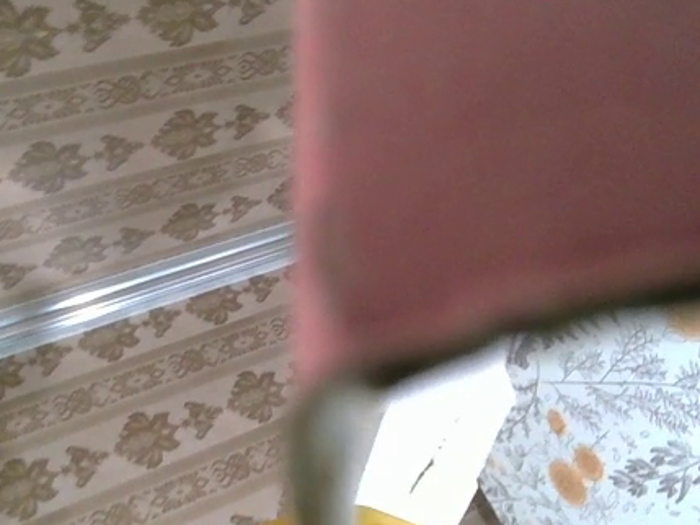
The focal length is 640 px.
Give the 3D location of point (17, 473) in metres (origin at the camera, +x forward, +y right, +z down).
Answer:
(0.652, -0.357, 0.226)

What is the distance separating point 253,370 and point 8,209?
1.066ft

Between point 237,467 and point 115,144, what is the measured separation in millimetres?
369

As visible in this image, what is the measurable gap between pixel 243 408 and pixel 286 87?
36.4 centimetres

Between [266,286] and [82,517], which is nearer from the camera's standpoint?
[82,517]

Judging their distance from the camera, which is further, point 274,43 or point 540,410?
point 274,43

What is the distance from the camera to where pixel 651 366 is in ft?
1.34

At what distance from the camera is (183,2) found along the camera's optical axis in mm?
525

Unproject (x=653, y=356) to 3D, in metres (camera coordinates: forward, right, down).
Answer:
(0.406, 0.192, 0.060)

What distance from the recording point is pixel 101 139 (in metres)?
0.60

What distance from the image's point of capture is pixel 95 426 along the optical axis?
0.69 metres

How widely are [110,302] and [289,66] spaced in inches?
14.13

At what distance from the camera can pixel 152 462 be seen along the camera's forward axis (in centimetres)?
68.6

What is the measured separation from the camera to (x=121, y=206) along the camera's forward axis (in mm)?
683

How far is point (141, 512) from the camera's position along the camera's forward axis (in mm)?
654

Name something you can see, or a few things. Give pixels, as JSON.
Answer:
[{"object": "paper box", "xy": [565, 124]}]

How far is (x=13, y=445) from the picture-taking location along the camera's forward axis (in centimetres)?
66.7

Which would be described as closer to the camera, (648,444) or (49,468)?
(648,444)
